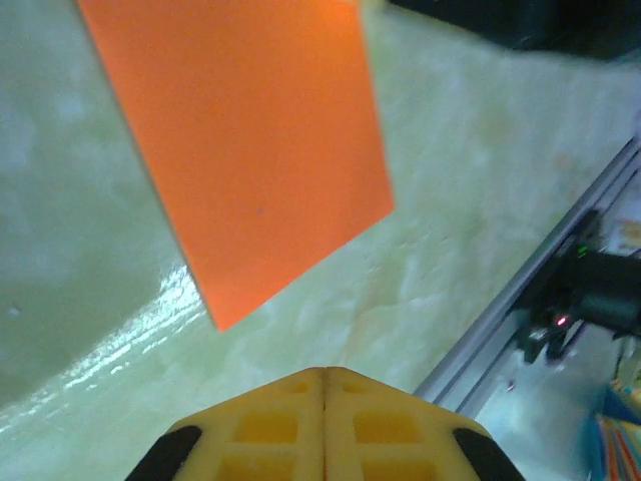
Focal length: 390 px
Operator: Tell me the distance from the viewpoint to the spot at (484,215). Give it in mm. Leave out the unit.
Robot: 253
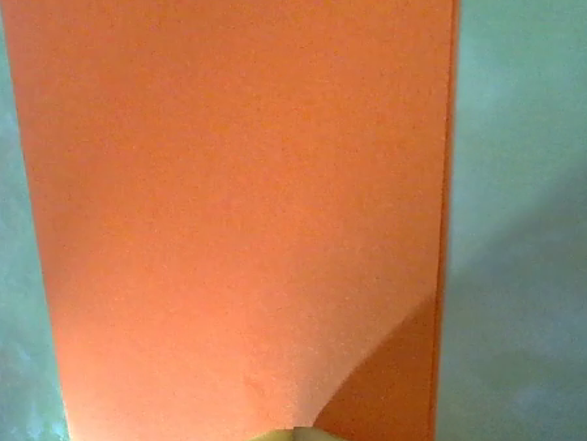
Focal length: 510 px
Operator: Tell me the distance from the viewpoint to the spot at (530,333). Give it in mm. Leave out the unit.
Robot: 67
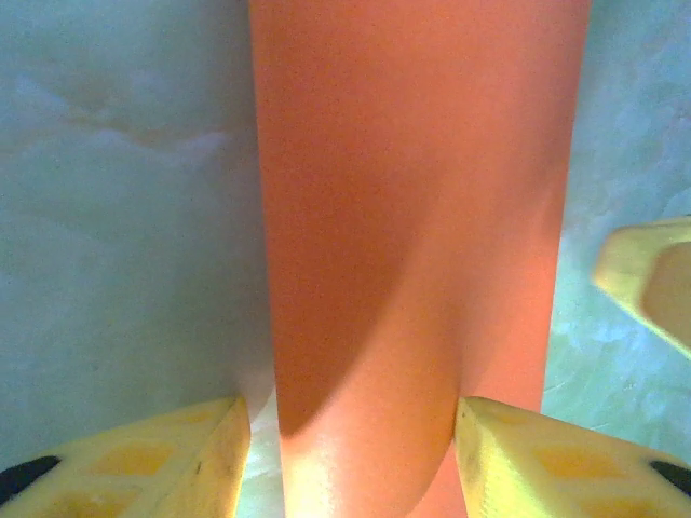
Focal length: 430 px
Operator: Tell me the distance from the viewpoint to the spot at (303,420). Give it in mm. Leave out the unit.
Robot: 97
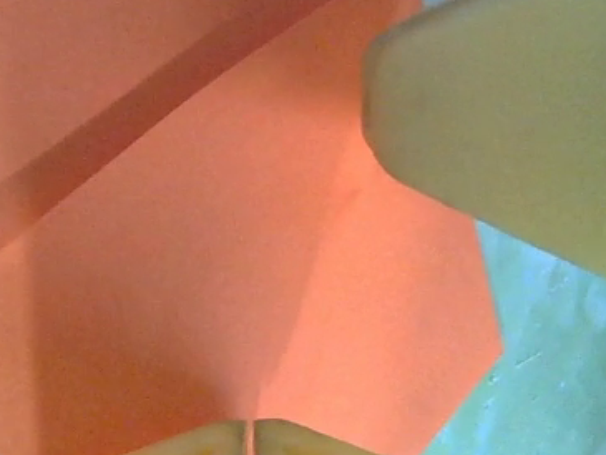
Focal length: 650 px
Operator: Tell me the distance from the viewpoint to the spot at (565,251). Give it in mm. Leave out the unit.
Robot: 66
